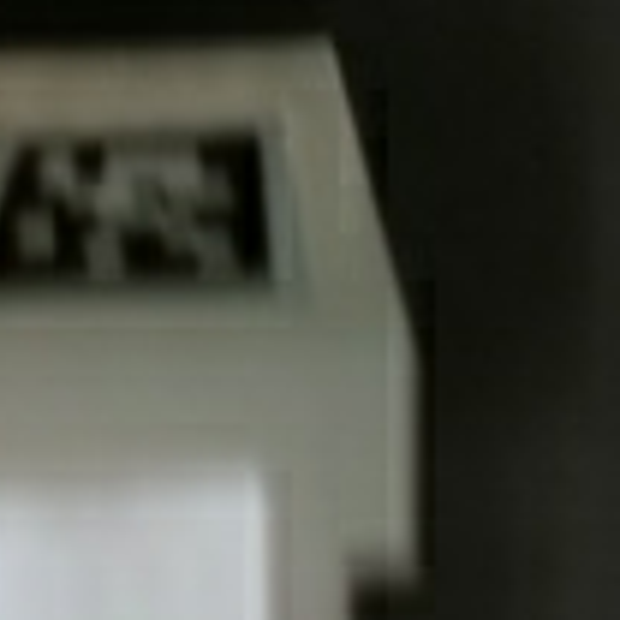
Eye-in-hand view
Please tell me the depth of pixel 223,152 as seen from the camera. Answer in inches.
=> 3.0 in.
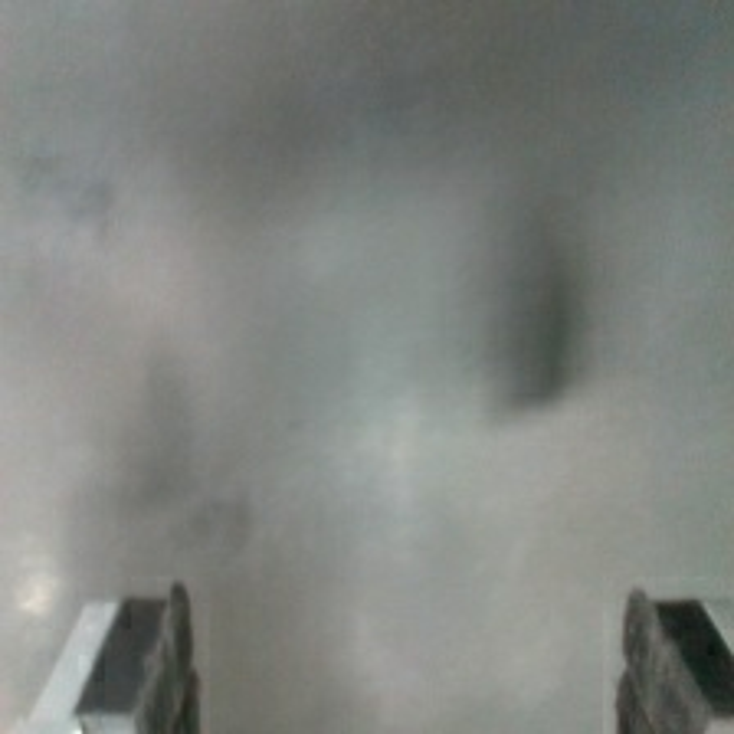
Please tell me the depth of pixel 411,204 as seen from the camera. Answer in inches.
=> 3.3 in.
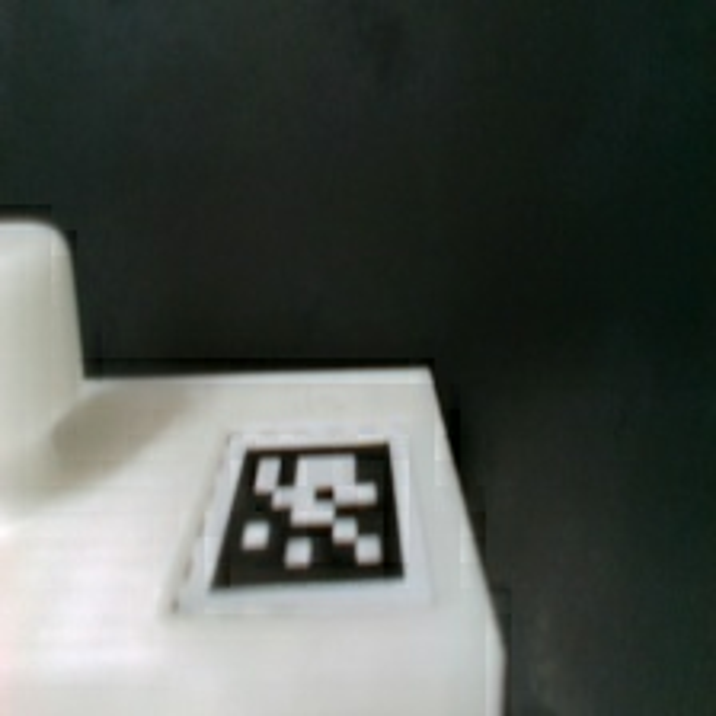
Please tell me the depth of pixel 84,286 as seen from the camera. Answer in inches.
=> 4.3 in.
